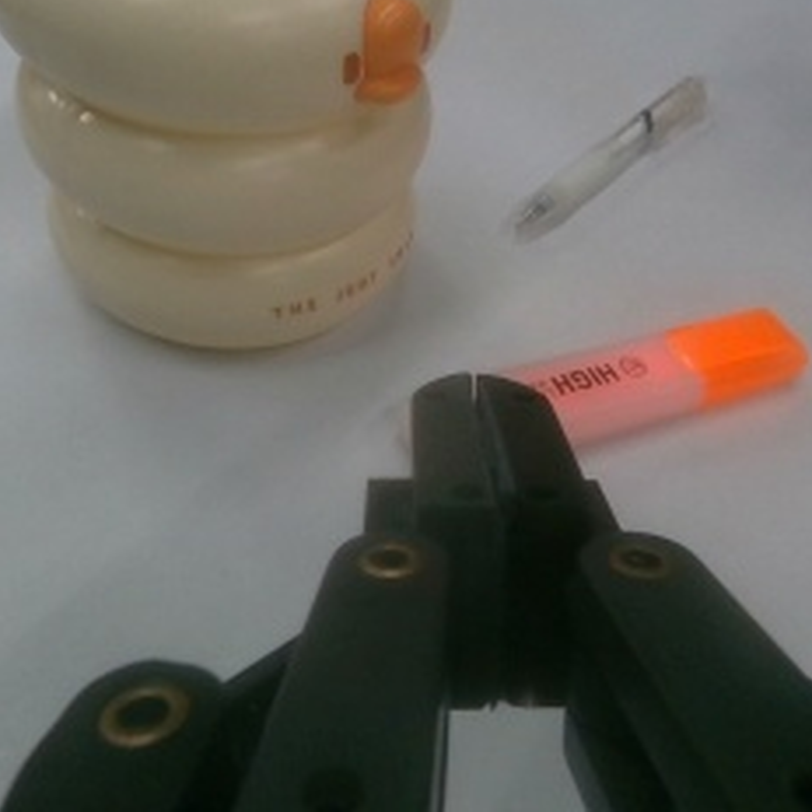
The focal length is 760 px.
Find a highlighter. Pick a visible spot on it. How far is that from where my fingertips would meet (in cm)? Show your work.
Where the fingertips would meet: pixel (464, 442), depth: about 11.4 cm
Highlighter: pixel (617, 386), depth: about 19.9 cm
Forward = object depth - fingertip depth = 19.9 - 11.4 = 8.5 cm
Right of the fingertips: about 4.7 cm
Down from the fingertips: about -0.9 cm
Straight-line distance = sqrt(forward^2 + right^2 + down^2) = sqrt(8.5^2 + 4.7^2 + (-0.9)^2) = 9.8 cm
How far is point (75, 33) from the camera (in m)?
0.14
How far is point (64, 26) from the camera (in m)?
0.14
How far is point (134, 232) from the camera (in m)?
0.18
